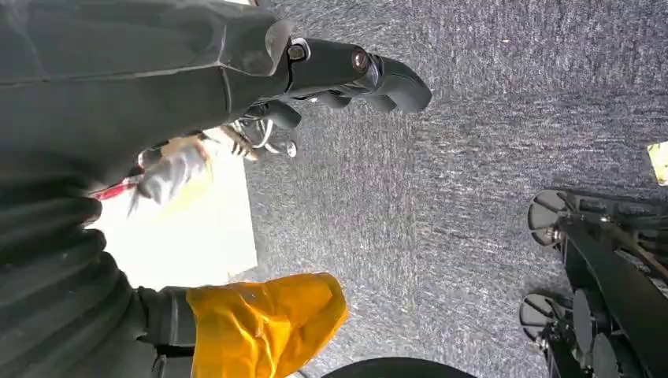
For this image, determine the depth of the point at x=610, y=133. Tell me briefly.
1.5 ft or so.
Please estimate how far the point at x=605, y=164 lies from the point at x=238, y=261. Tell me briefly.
Just about 4.3 ft.
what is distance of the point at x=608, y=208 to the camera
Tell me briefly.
That's 1.5 ft.
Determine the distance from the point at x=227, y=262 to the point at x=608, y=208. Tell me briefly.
About 4.3 ft.
